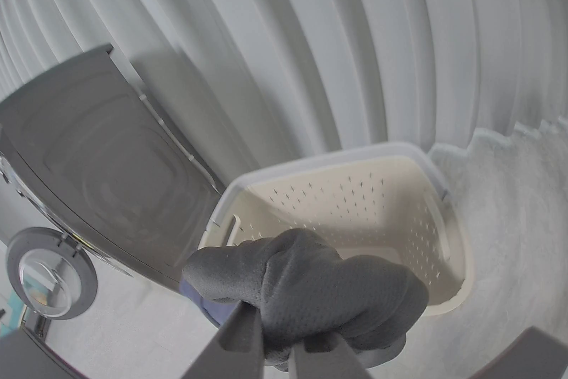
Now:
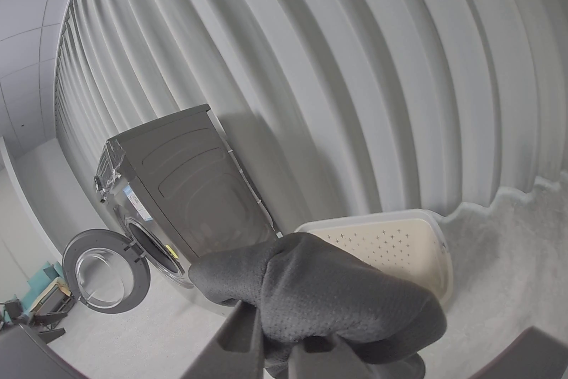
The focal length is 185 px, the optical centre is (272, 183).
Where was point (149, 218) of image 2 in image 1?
[40, 202]
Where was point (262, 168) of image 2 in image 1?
[193, 116]
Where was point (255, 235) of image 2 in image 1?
[189, 201]
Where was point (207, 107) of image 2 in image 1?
[109, 47]
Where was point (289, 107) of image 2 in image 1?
[216, 33]
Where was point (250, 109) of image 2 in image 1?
[169, 45]
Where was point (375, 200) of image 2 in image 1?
[334, 138]
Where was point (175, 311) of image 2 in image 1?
[135, 298]
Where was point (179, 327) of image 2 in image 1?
[141, 316]
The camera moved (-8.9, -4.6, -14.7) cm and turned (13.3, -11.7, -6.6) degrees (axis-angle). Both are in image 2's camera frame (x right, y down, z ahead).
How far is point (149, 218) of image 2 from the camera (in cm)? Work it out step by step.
In image 1: (40, 202)
Lens distortion: too large to triangulate
Estimated depth ≈ 44.3 cm
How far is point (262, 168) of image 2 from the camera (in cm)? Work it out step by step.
In image 1: (193, 116)
Lens distortion: too large to triangulate
Estimated depth ≈ 88.2 cm
